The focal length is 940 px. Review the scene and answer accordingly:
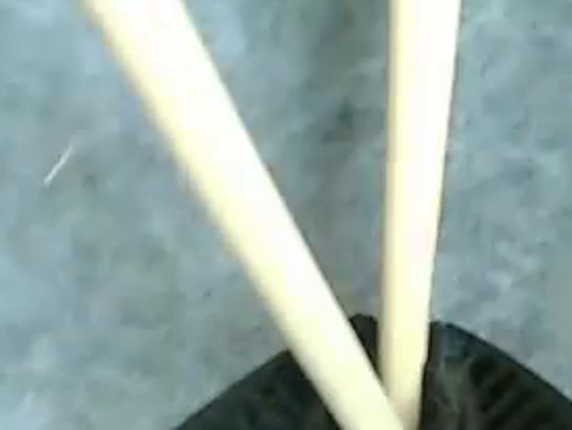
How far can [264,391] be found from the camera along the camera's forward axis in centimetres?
11.2

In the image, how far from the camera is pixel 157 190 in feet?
0.460

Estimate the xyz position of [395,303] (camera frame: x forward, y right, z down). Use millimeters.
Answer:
(117, 14, 11)

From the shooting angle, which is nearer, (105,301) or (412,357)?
(412,357)

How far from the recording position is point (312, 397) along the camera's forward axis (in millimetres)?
114

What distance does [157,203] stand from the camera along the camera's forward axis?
0.141 m

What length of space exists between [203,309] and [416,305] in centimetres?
4.4

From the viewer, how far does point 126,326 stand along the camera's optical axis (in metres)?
0.156

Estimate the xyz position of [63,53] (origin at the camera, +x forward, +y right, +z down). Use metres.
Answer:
(0.131, -0.029, -0.022)

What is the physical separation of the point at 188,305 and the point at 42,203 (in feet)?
0.086

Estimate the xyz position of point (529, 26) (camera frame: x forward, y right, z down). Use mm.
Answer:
(113, 30, -24)

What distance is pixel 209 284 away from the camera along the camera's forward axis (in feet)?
0.485

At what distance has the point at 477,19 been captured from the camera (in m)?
0.115

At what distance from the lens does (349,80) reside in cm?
12.4

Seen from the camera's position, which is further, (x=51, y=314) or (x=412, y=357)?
(x=51, y=314)

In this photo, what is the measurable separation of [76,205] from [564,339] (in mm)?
75

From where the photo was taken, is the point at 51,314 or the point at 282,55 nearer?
the point at 282,55

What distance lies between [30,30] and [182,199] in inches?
1.20

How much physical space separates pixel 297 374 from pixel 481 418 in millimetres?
23

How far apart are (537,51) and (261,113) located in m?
0.038

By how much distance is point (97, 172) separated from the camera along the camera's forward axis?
14.0cm
